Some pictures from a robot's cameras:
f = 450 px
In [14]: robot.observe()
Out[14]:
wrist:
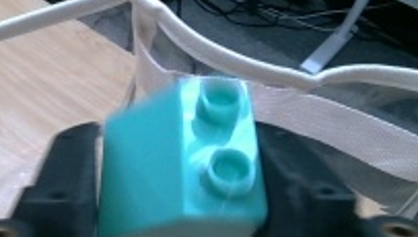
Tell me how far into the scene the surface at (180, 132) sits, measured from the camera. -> 8.1 cm
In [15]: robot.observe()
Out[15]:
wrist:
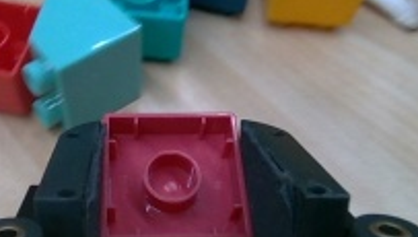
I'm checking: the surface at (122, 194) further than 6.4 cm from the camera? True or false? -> True
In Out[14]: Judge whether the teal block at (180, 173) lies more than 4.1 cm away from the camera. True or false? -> True
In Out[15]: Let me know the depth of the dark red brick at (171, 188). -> 8.9 cm
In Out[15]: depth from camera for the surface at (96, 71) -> 12.5 cm
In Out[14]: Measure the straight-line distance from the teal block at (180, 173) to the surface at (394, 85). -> 17.1 cm
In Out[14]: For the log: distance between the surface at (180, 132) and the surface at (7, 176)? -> 30.6 cm
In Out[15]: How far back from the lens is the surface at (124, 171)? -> 8.8 cm
